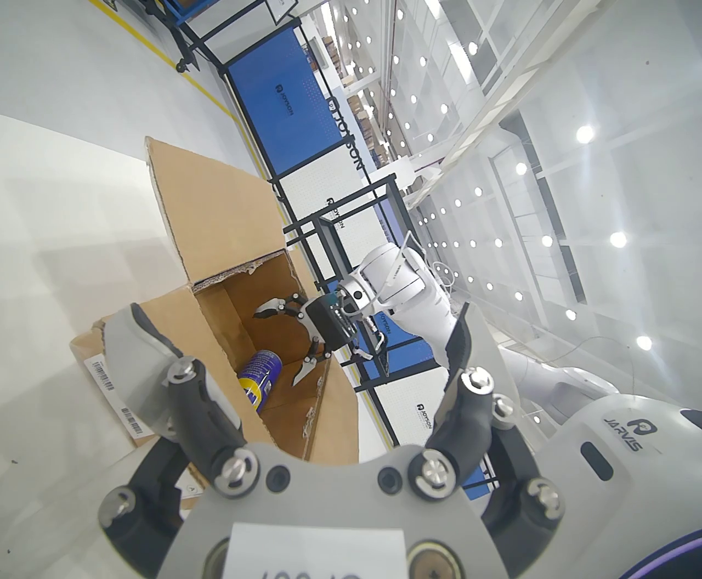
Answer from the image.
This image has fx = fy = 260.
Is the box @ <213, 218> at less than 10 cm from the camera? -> no
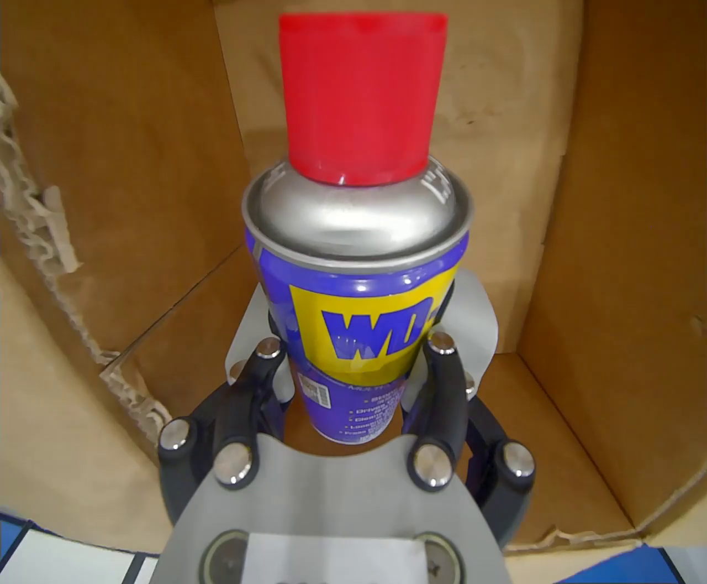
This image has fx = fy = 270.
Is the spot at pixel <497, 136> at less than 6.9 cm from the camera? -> no
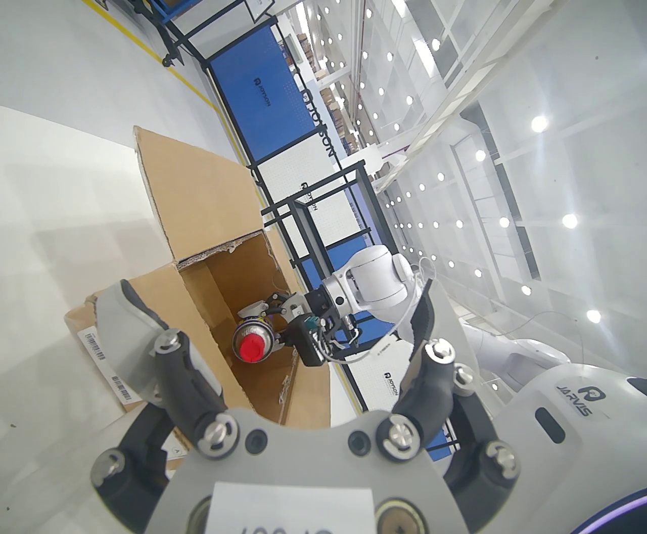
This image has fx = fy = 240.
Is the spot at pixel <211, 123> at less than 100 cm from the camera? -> no
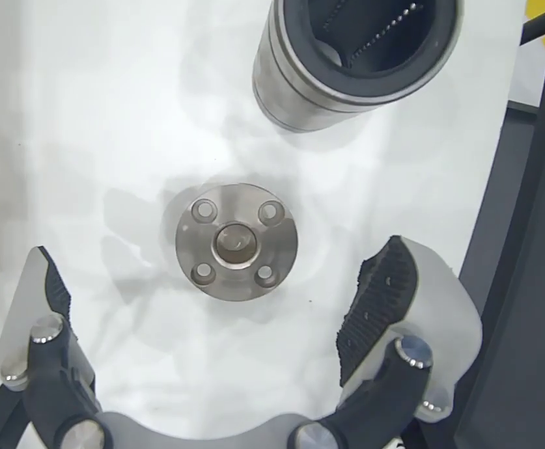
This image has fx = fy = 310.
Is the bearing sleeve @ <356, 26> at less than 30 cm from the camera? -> yes
